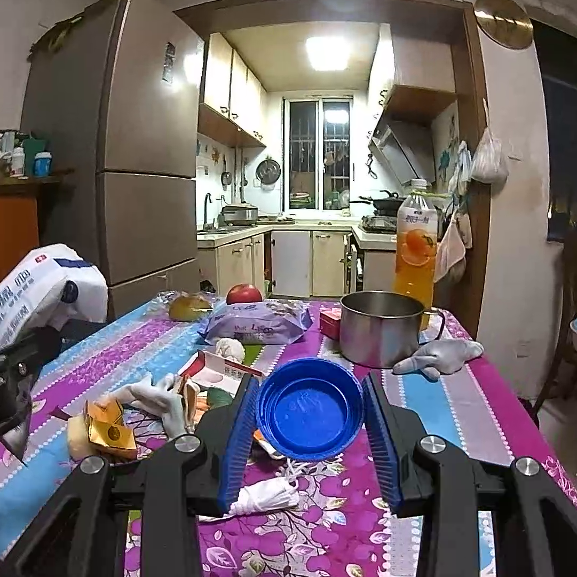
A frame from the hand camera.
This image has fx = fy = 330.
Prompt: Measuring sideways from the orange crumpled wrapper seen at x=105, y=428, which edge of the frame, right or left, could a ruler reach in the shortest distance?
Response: left

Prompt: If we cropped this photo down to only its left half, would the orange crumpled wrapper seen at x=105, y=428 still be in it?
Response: yes

